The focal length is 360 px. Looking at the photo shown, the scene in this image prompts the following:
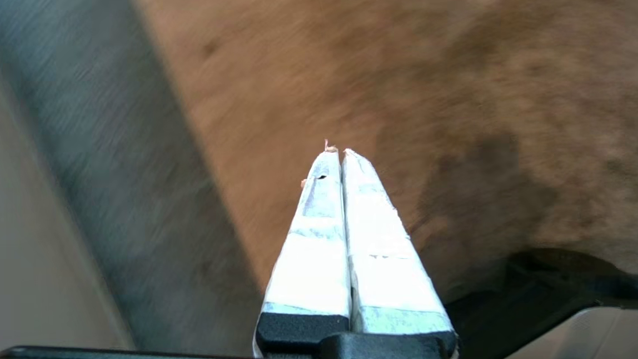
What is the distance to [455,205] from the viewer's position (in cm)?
54.1

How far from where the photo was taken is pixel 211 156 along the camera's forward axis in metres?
0.53

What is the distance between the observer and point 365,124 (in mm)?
525

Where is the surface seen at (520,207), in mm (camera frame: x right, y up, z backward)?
(299, -41, -542)

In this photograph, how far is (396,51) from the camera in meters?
0.51

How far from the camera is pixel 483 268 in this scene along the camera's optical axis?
554mm

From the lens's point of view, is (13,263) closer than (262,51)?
Yes

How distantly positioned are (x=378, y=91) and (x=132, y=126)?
0.37 meters

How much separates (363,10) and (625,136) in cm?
41.9

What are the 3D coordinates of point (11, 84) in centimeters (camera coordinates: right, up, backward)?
(-46.2, 14.4, -51.7)

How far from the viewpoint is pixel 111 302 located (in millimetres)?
418

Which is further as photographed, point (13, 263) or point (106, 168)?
point (106, 168)

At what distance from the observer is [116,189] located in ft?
1.75

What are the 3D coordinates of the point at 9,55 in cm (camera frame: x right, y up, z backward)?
(-45.9, 18.5, -51.0)

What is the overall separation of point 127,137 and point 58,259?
0.738ft

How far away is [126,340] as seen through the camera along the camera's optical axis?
42.2 cm

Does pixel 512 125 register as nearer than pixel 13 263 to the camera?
No

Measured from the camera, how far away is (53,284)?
13.08 inches

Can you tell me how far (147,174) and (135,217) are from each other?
0.228 feet

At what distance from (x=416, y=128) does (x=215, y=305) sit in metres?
0.41

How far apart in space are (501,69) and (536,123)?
3.70 inches
